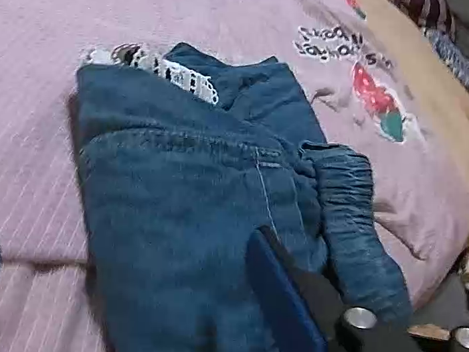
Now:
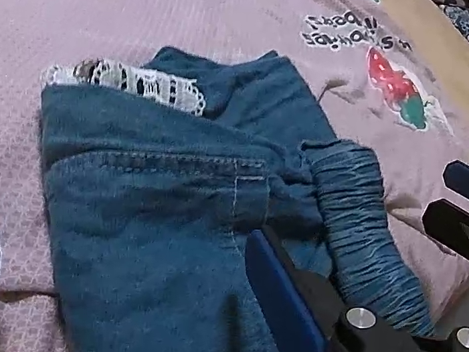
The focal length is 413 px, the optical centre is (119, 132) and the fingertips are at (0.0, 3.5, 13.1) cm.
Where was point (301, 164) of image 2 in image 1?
[303, 160]
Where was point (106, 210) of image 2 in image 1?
[148, 183]
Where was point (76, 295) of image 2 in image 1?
[115, 264]
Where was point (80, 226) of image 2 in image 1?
[123, 198]
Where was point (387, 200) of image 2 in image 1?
[372, 202]
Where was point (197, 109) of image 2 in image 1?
[212, 103]
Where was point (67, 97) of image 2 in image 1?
[107, 76]
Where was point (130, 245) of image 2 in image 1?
[169, 218]
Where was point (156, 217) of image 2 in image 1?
[194, 193]
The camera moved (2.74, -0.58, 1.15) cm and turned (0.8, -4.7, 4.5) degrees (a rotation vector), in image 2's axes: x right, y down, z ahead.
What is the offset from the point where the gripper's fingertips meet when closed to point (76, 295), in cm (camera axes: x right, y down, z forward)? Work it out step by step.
In image 1: (115, 264)
Lens distortion: large, but it has little effect on this depth
With the camera's turn undone = (115, 264) rotated by (-0.8, 4.7, -4.5) degrees = (160, 269)
Shift in x = 160 - 76 = 84 px
Pixels from centre = 160 - 119 = 41 px
Depth = (focal length · move right - pixels from centre · move ahead) / shift = (413 · 2.74 - 41 · 1.15) / 84 = (1131.62 - 47.15) / 84 = 1084.47 / 84 = 12.9 cm
Right of the camera ≈ -1.4 cm
Down from the camera ≈ 5.4 cm
Offset = (right, down, depth) - fingertips = (-1.4, 5.4, 12.9) - (0.0, 3.5, 13.1) = (-1.4, 1.9, -0.2) cm
Between the fingers? no
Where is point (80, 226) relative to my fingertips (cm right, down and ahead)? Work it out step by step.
In image 1: (123, 198)
Lens distortion: small
With the camera's turn undone = (123, 198) rotated by (-0.8, 4.7, -4.5) degrees = (162, 202)
Shift in x = 162 - 80 = 82 px
Pixels from centre = 162 - 119 = 43 px
Depth = (focal length · move right - pixels from centre · move ahead) / shift = (413 · 2.74 - 43 · 1.15) / 82 = (1131.62 - 49.45) / 82 = 1082.17 / 82 = 13.2 cm
Right of the camera = (x - centre x) · depth / focal length = (80 - 119) · 13.2 / 413 = -1.2 cm
Down from the camera = (y - centre y) · depth / focal length = (226 - 132) · 13.2 / 413 = 3.0 cm
Offset = (right, down, depth) - fingertips = (-1.2, 3.0, 13.2) - (0.0, 3.5, 13.1) = (-1.2, -0.5, 0.1) cm
Between the fingers? yes
